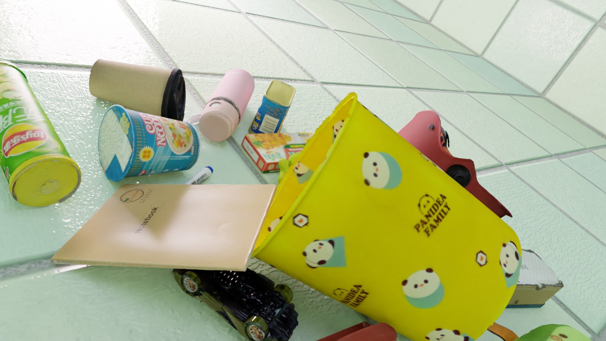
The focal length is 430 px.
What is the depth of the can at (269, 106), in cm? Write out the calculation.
Edge pixels: (285, 82), (262, 133)
Physical size across the line of sight: about 10.4 cm
Size in the image = sqrt((285 - 262)^2 + (133 - 82)^2) = 56 px
Distance from the camera = focal length * physical size / size in the image = 430 * 10.4 / 56 = 79.9 cm
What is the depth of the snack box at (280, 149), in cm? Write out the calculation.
Edge pixels: (243, 138), (311, 135)
Physical size across the line of sight: about 12.2 cm
Size in the image = sqrt((311 - 243)^2 + (138 - 135)^2) = 68 px
Distance from the camera = focal length * physical size / size in the image = 430 * 12.2 / 68 = 77.1 cm
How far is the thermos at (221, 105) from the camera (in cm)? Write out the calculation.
Edge pixels: (251, 75), (203, 135)
Physical size across the line of sight: about 14.0 cm
Size in the image = sqrt((251 - 203)^2 + (135 - 75)^2) = 77 px
Distance from the camera = focal length * physical size / size in the image = 430 * 14.0 / 77 = 78.2 cm
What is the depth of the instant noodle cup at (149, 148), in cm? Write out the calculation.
Edge pixels: (98, 144), (199, 144)
Physical size across the line of sight: about 13.9 cm
Size in the image = 199 - 98 = 101 px
Distance from the camera = focal length * physical size / size in the image = 430 * 13.9 / 101 = 59.2 cm
